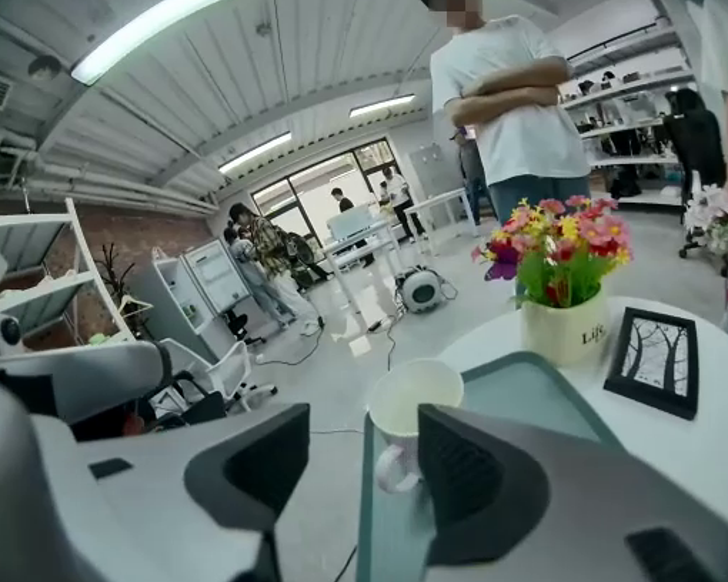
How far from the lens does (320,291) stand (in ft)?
12.823

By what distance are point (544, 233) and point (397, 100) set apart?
161.60 inches

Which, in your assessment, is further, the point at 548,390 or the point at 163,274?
the point at 163,274

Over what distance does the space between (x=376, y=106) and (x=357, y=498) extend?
4390 mm

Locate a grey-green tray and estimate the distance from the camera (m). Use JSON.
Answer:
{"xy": [543, 385], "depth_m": 0.196}

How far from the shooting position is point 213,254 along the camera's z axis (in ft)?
6.852

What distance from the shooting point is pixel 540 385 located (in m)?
0.198

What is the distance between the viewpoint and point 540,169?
47.9 centimetres

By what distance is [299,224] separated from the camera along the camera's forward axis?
14.809 feet

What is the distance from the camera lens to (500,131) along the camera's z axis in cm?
51.5

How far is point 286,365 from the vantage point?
75.97 inches

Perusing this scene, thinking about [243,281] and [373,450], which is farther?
[243,281]

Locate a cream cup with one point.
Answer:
[410,400]

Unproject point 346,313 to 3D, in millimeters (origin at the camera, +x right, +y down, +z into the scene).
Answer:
(-209, 261, 2521)

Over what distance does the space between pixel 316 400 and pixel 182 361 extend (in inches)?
35.48

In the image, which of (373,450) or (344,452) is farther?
(344,452)

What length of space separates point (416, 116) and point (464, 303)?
498.3 cm

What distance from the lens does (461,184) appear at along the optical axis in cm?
449.2

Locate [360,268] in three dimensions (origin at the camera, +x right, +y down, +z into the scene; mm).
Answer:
(-68, -442, 4272)
